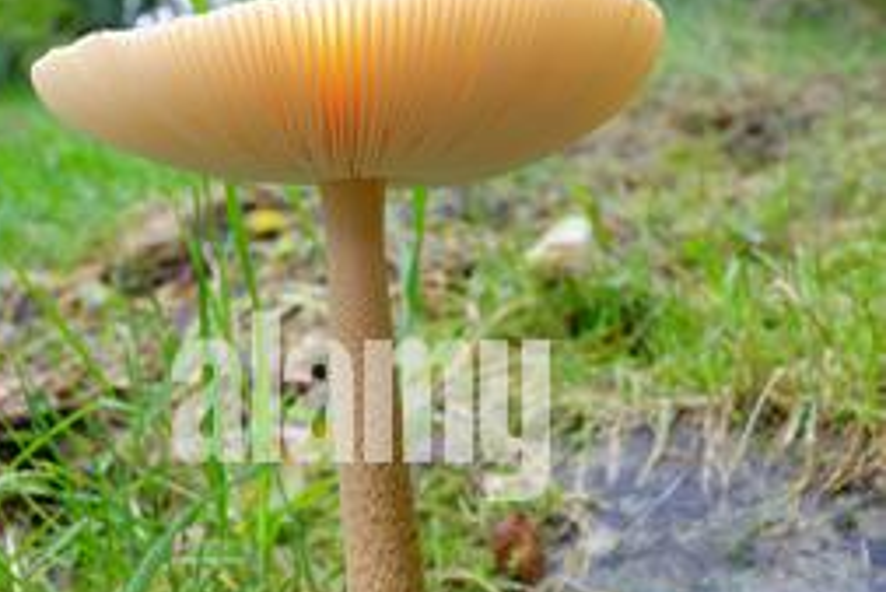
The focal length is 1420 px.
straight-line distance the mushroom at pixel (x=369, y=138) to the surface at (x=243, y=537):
11cm
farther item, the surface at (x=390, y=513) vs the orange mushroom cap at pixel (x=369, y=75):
the surface at (x=390, y=513)
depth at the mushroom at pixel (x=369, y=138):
20cm
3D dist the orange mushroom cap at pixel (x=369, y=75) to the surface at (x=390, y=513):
7cm
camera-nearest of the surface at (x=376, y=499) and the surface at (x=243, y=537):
the surface at (x=376, y=499)
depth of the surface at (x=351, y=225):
22cm
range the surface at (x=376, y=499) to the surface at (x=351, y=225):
4cm
